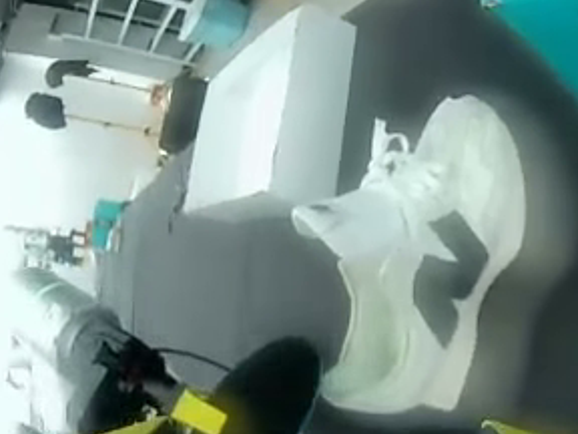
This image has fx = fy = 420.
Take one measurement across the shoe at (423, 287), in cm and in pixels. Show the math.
Actual span ≈ 24.6 cm
Edges: (398, 136), (443, 408)
Span in the image = √((443 − 398)² + (408 − 136)²) = 276 px
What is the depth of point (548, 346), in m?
0.301
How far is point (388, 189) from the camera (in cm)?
31.9
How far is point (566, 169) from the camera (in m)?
0.299
